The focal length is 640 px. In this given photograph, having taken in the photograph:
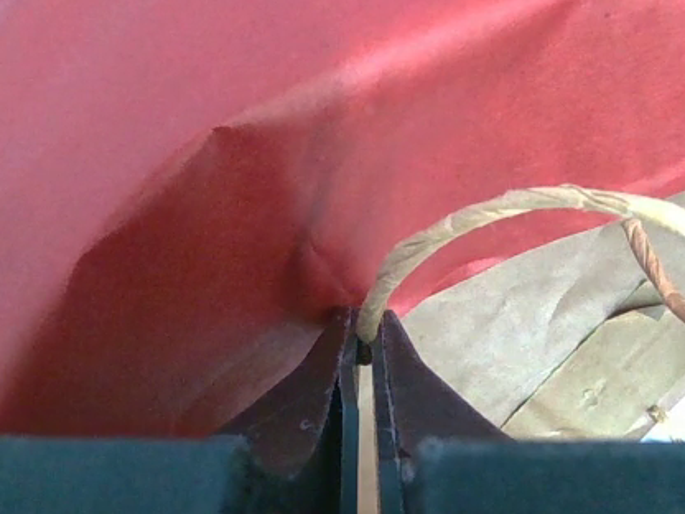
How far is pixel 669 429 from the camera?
296 mm

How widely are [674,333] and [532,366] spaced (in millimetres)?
78

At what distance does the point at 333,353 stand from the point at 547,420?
0.21 metres

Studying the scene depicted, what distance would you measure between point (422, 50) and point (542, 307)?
196 millimetres

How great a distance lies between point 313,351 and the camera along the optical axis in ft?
0.38

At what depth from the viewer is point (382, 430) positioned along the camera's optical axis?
84mm

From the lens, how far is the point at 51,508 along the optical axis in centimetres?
3.3

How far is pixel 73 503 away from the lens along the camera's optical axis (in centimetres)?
3.3

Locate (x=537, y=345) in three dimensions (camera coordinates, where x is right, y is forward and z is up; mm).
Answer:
(89, 288, -40)

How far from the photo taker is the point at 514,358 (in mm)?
286

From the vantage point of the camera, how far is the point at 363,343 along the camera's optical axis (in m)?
0.13

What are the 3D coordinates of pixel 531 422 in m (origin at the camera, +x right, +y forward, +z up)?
(0.086, 0.288, -0.075)

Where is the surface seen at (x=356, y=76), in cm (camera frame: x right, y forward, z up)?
(0.3, 11.4, 3.2)

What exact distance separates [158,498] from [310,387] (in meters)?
0.07

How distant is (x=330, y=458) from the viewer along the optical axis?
0.229 feet

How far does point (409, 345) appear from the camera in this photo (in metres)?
0.12

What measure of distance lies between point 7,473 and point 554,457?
2.9cm
